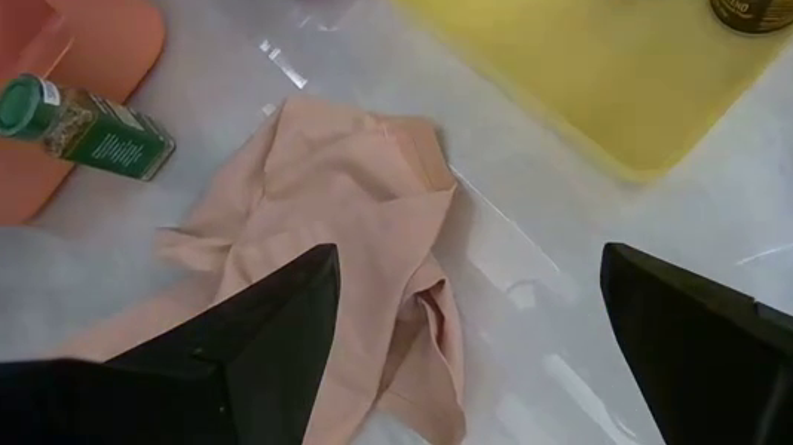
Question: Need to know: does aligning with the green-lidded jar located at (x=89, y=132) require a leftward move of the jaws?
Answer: Yes

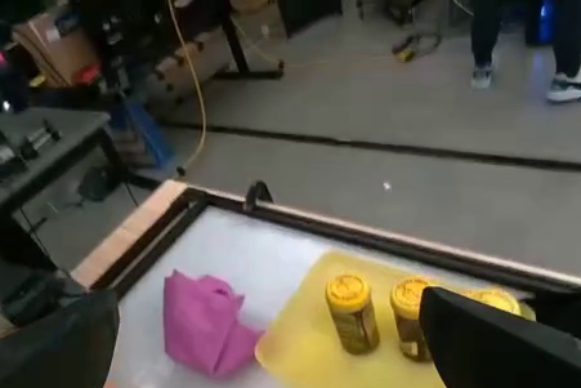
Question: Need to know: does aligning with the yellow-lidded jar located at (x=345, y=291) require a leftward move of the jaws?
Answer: No

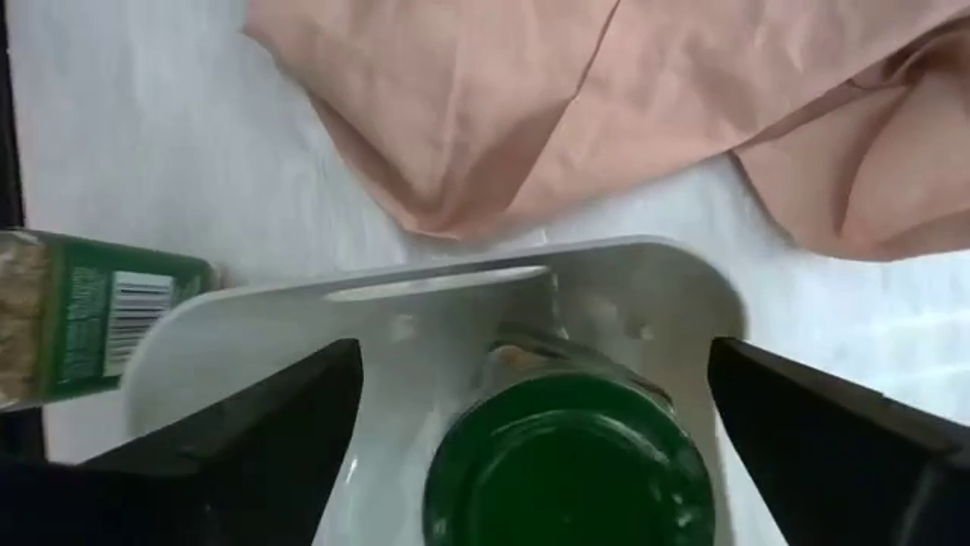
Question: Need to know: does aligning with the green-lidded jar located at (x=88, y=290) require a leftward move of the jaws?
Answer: Yes

